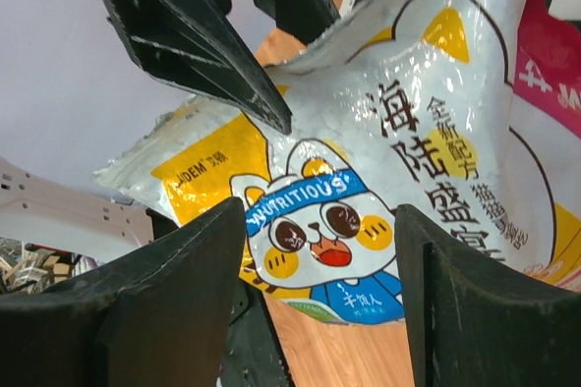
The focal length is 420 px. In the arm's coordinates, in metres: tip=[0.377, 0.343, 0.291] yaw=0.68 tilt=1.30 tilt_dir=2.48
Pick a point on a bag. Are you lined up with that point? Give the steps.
Bag: at (444, 94)
Going straight down, the gripper lands at: (540, 264)
Error right in the image ~ 0.036 m (measured parallel to the ground, though from here the point appears left of the landing spot)
Error up in the image ~ 0.047 m
Image right, in the arm's axes = (cos(yaw), sin(yaw)) = (cos(0.68), sin(0.68)) = (0.778, 0.629)
Image up, in the arm's axes = (-sin(yaw), cos(yaw)) = (-0.629, 0.778)
Move = error right * image right + error up * image up = 0.036 * (0.778, 0.629) + 0.047 * (-0.629, 0.778) = (-0.002, 0.059) m
Target = tip + move = (0.377, 0.343) + (-0.002, 0.059) = (0.375, 0.402) m
Length of the move = sqrt((-0.002)**2 + 0.059**2) = 0.059 m
Lined up (within 0.02 m)? 0.059 >= 0.02, so no
